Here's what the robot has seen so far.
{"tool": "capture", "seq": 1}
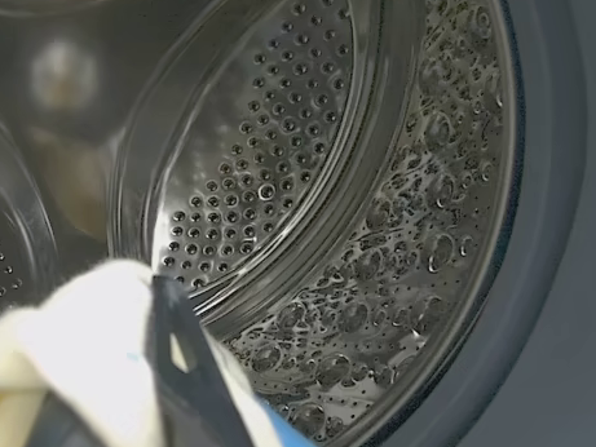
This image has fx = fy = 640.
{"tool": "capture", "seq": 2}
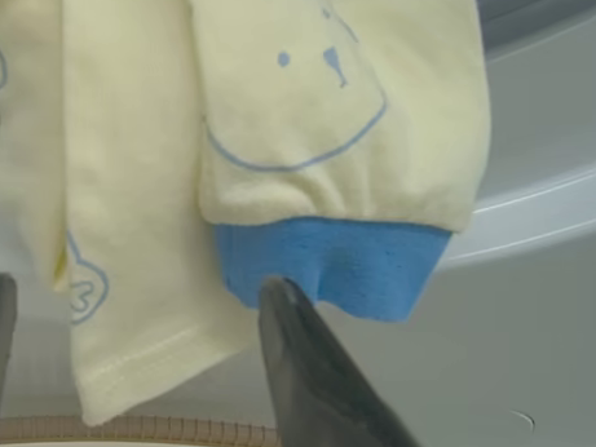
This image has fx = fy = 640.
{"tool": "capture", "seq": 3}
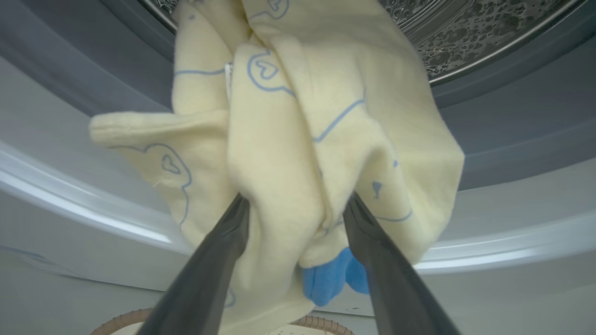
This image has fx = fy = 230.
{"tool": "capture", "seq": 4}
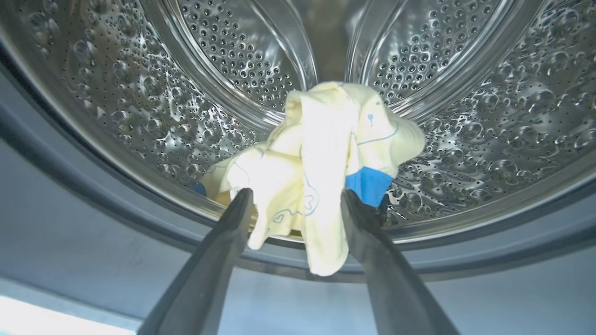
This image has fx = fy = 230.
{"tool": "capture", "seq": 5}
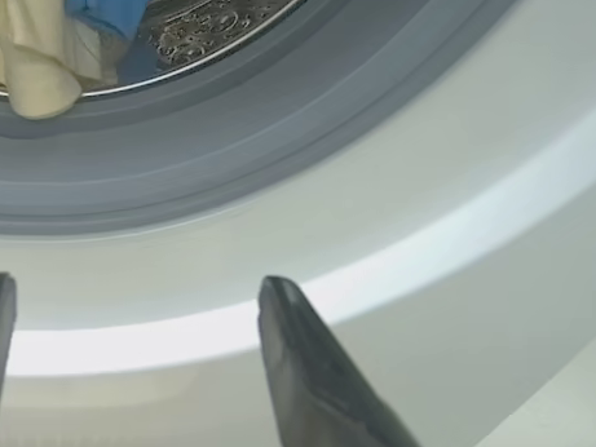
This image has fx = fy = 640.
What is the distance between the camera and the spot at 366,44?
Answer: 23 cm
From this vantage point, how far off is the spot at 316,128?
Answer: 24 cm
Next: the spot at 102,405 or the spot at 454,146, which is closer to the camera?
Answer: the spot at 454,146
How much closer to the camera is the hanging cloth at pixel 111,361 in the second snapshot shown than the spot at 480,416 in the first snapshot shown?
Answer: 4 cm
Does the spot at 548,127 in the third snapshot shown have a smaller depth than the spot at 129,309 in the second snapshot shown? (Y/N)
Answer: Y
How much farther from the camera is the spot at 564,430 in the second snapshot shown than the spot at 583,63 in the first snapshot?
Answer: 27 cm
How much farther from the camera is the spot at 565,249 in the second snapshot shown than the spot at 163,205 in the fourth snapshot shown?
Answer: 7 cm
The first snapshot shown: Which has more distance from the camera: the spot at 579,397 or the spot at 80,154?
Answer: the spot at 80,154
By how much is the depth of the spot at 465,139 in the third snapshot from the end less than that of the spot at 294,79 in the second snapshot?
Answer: 4 cm
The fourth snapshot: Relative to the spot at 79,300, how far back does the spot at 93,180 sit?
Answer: 3 cm
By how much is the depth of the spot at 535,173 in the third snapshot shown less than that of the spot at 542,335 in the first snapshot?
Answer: 7 cm
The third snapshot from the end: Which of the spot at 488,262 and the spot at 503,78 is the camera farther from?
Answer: the spot at 488,262
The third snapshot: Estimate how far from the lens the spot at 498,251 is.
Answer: 15 cm
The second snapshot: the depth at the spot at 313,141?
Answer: 16 cm
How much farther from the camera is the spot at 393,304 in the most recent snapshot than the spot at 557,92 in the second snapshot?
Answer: 8 cm
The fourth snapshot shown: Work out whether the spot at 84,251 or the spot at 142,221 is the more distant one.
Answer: the spot at 142,221
